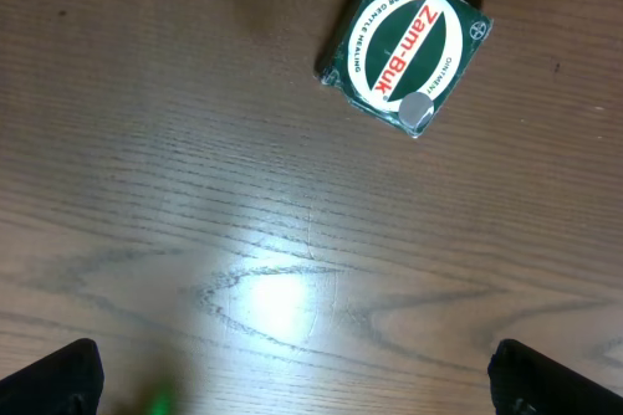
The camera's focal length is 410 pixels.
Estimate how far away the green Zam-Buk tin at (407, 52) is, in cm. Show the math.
Real span ≈ 6.0 cm
Edges: (351, 16), (456, 83)
Span in pixels = √((456 - 351)² + (83 - 16)²) = 125 px
Distance from the camera = focal length · real span / span in pixels = 410 · 6.0 / 125 = 19.7 cm
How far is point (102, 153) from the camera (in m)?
0.233
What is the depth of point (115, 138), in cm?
22.9
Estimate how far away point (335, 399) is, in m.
0.326
